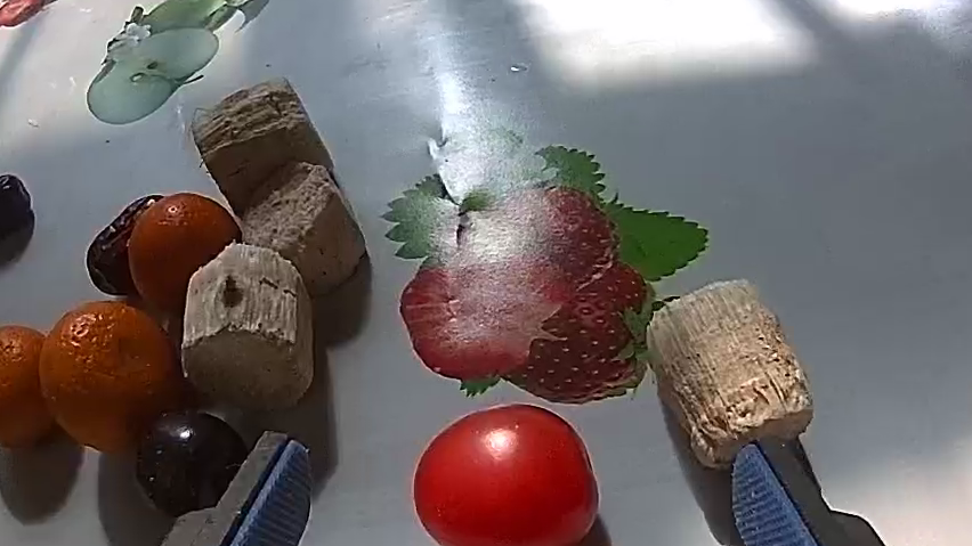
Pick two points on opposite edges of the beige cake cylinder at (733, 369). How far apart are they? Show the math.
Real span ~ 2.4 cm
Endpoints: (668, 402), (788, 342)
Span in the image = sqrt((788 - 668)**2 + (402 - 342)**2) = 134 px
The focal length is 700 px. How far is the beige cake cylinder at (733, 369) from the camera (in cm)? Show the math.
Distance = focal length * real span / span in the image = 700 * 2.4 / 134 = 12.5 cm
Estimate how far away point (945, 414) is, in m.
0.13
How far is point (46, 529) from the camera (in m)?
0.14
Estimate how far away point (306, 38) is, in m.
0.23
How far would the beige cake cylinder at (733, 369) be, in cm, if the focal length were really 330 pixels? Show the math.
Distance = focal length * real span / span in the image = 330 * 2.4 / 134 = 5.9 cm
